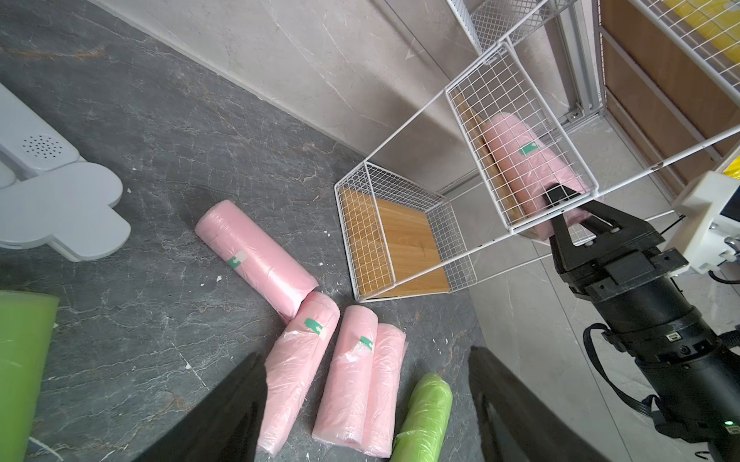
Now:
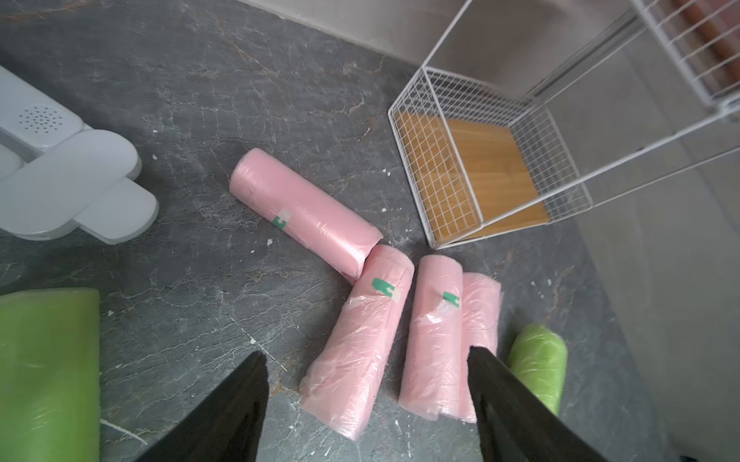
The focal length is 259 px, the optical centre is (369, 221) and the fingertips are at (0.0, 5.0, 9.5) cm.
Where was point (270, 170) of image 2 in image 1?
[236, 218]
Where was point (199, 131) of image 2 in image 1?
[173, 175]
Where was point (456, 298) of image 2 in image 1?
[370, 342]
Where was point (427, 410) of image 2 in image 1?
[336, 435]
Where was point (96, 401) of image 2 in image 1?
[36, 404]
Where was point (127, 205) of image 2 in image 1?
[103, 229]
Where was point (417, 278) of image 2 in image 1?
[341, 323]
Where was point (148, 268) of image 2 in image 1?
[102, 288]
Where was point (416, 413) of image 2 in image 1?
[327, 441]
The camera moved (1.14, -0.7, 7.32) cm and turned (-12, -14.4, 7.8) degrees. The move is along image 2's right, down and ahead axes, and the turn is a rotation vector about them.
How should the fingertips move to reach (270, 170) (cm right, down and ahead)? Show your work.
Same point in image 1: (236, 218)
Lens distortion: small
Corrected for the turn = (236, 218) rotated by (12, 14.4, -7.8) degrees = (306, 178)
Disparity in x = 306 − 270 = 36 px
Pixels from centre = 306 − 369 = -63 px
Depth = (focal length × move right − pixels from centre × move ahead) ÷ disparity = (259 × 1.14 − (-63) × 7.32) ÷ 36 = (295.26 − (-461.16)) ÷ 36 = 756.42 ÷ 36 = 21.0 cm
Right of the camera ≈ -8.0 cm
Down from the camera ≈ -3.9 cm
Offset = (right, down, depth) − fingertips = (-8.0, -3.9, 21.0) − (0.0, 5.0, 9.5) = (-8.0, -8.9, 11.5) cm
Would the fingertips close on that exact spot? no
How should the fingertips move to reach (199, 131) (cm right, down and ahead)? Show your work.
Same point in image 1: (173, 175)
Lens distortion: small
Corrected for the turn = (173, 175) rotated by (12, 14.4, -7.8) degrees = (247, 148)
Disparity in x = 247 − 199 = 48 px
Pixels from centre = 247 − 369 = -122 px
Depth = (focal length × move right − pixels from centre × move ahead) ÷ disparity = (259 × 1.14 − (-122) × 7.32) ÷ 48 = (295.26 − (-893.04)) ÷ 48 = 1188.3 ÷ 48 = 24.8 cm
Right of the camera ≈ -16.3 cm
Down from the camera ≈ -8.0 cm
Offset = (right, down, depth) − fingertips = (-16.3, -8.0, 24.8) − (0.0, 5.0, 9.5) = (-16.3, -13.0, 15.3) cm
Would the fingertips close on that exact spot? no
